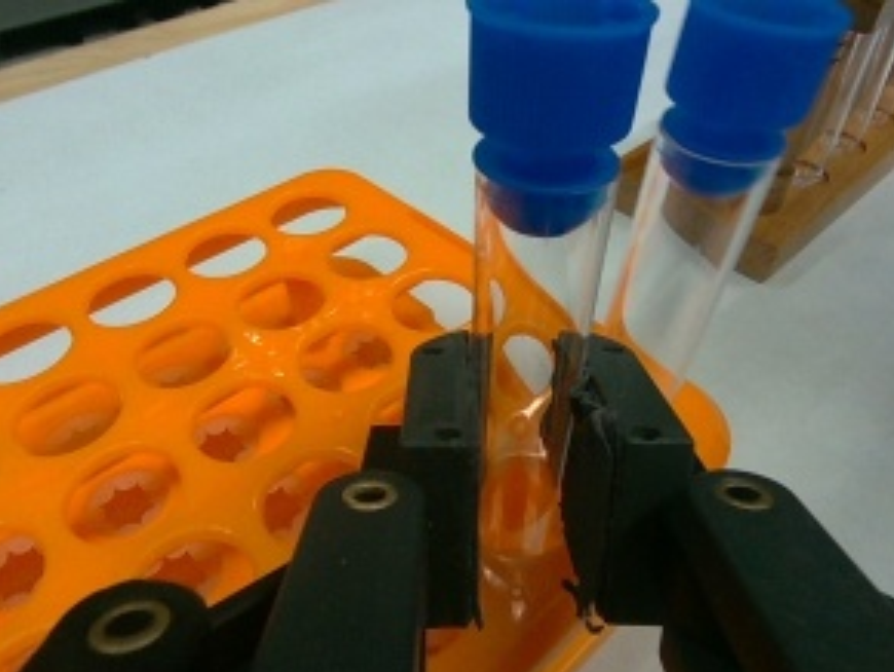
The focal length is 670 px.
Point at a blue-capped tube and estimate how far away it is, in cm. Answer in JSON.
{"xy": [753, 50], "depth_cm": 5.6}
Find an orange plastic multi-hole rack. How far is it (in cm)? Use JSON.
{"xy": [100, 439], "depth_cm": 11.5}
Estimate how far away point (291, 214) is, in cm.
16.4
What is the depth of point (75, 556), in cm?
10.0
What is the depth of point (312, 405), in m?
0.120
